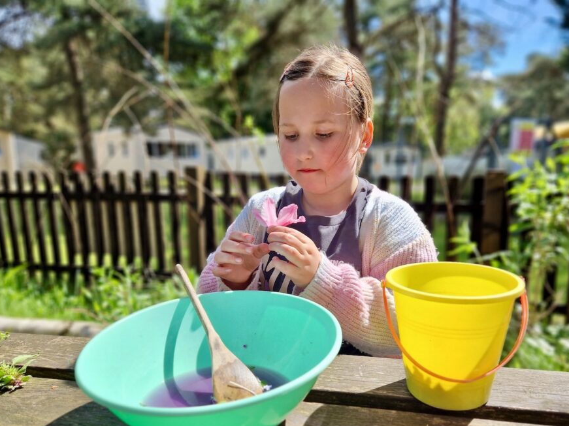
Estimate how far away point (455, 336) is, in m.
0.832
